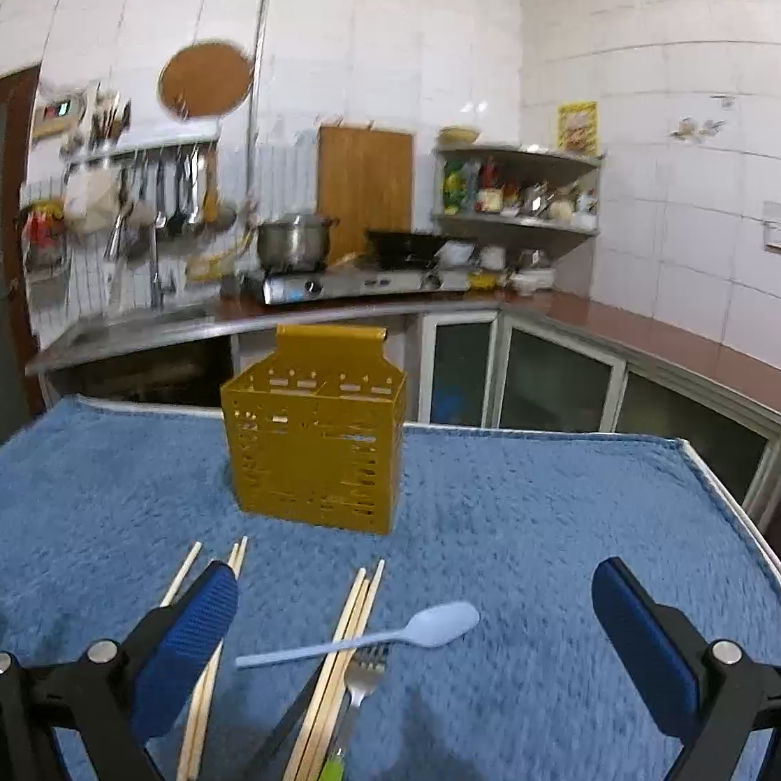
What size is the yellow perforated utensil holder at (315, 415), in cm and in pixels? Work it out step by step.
Real span ≈ 18.8 cm
Opposite edges: (304, 521), (317, 326)
Span in pixels = √((317 − 304)² + (521 − 326)²) = 195 px
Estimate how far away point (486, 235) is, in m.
1.89
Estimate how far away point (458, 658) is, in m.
0.28
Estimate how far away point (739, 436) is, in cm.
81.7
